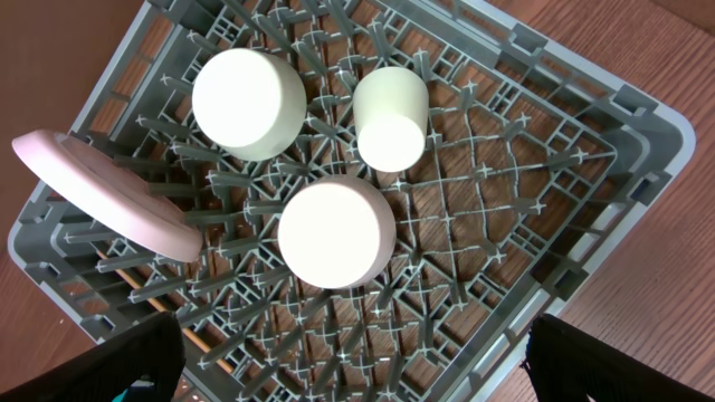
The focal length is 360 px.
Relative to the gripper, is the small white cup at (391,98) on the left? No.
Which vertical adjustment, up or down in the camera picture, aims the jaws straight at the small white cup at (391,98)? up
Give the two-axis move, ignoring depth, that centers the gripper on the grey lattice plastic dish rack at (413,350). Report lengths in cm. 6.4 to the right; 24.6 down
If we only count the gripper's forward direction, how far is the grey lattice plastic dish rack at (413,350) from the fingertips? Report lengths in cm. Just the number. 22.3
